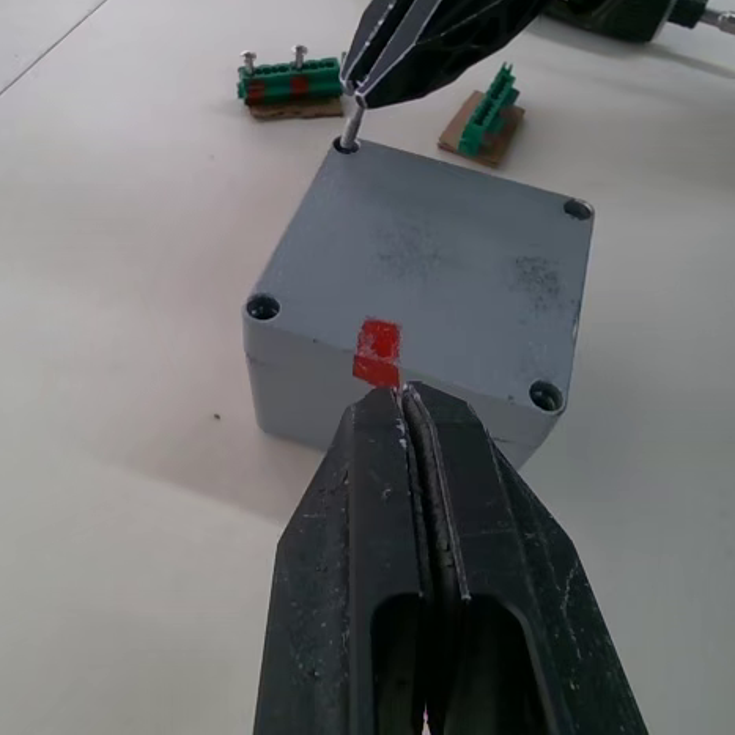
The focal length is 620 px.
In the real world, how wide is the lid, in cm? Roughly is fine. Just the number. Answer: 7
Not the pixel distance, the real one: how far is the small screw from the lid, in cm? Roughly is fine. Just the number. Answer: 5
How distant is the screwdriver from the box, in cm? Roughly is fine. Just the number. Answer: 28
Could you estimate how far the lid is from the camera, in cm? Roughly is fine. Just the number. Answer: 15
